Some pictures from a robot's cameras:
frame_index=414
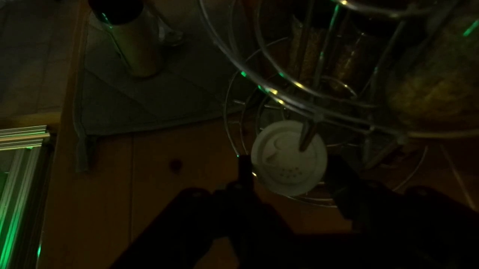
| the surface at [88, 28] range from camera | 34cm |
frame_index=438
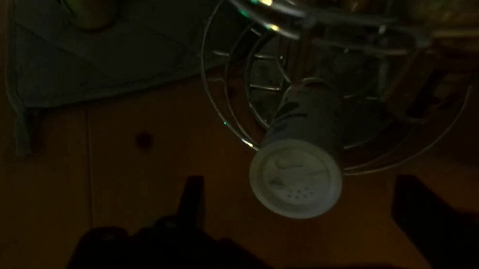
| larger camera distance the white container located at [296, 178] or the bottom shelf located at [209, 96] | the bottom shelf |
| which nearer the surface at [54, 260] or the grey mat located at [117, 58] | the surface at [54, 260] |
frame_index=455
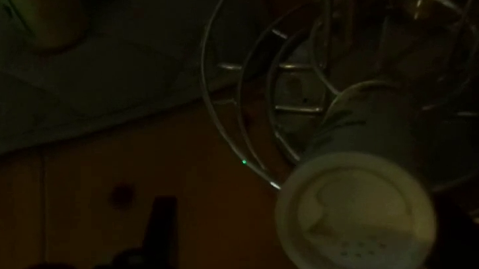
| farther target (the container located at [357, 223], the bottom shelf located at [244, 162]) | the bottom shelf |
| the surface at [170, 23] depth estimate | 30cm |
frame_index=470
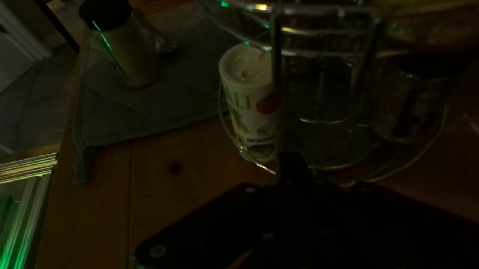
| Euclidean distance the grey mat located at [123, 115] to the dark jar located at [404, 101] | 26cm |
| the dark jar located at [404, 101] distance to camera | 17cm |
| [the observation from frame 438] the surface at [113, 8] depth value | 30cm |
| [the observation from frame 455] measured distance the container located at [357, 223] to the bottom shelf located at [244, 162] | 11cm |
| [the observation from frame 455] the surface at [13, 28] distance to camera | 31cm |
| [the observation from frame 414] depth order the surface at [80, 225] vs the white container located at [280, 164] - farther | the surface at [80, 225] |
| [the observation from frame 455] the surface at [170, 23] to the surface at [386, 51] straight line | 13cm |
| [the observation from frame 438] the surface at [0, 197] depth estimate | 25cm |
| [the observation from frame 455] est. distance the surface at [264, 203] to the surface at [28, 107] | 15cm |
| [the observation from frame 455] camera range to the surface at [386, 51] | 26cm |
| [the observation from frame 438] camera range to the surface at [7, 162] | 26cm |
